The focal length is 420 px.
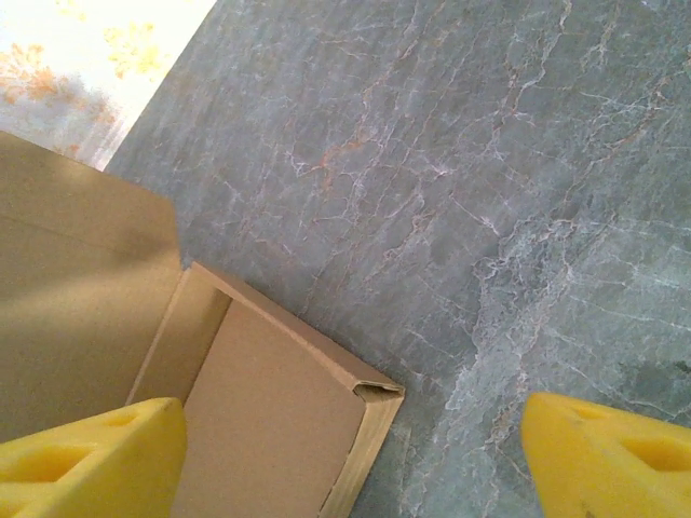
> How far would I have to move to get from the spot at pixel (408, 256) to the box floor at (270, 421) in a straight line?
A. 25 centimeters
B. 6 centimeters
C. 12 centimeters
C
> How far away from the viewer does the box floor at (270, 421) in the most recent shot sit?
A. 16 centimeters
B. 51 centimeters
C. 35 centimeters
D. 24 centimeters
D
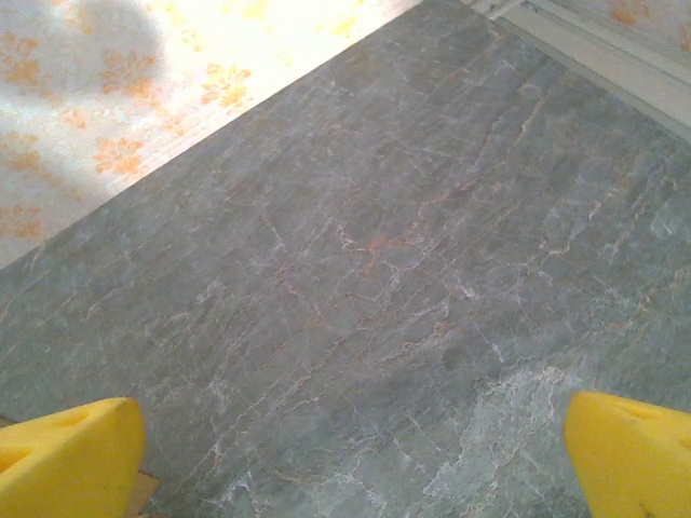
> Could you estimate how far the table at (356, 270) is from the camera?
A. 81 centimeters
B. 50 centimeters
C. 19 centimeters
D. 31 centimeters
D
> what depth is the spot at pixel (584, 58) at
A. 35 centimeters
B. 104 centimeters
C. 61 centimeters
A
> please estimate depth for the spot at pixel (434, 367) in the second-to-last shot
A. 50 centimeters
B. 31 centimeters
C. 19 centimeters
C
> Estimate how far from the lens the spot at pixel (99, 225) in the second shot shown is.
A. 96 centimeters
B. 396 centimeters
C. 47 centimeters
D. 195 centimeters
C
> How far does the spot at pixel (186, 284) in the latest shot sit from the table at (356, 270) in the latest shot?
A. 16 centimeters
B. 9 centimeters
A
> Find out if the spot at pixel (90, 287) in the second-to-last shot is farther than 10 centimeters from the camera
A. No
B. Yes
B
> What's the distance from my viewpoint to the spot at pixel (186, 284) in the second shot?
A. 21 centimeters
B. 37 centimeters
B
